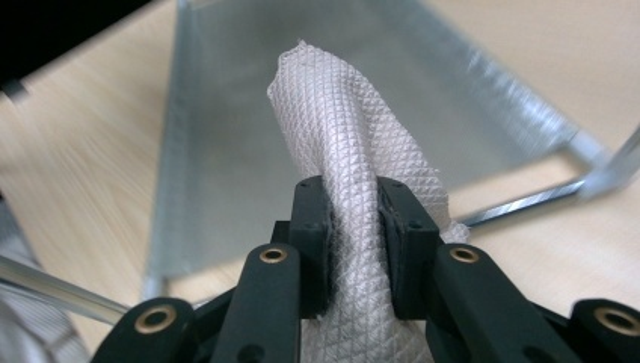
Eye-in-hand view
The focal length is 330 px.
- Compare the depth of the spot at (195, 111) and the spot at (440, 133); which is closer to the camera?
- The spot at (440, 133) is nearer the lens.
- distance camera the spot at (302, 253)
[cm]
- Maybe 7.3 cm.
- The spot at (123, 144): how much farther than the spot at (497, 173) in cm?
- Depth difference is 10.0 cm.
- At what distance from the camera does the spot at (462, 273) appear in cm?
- 6.2 cm.
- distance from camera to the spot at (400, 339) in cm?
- Roughly 7.5 cm from the viewpoint.
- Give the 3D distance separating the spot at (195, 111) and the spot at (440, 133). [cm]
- Close to 21.2 cm.
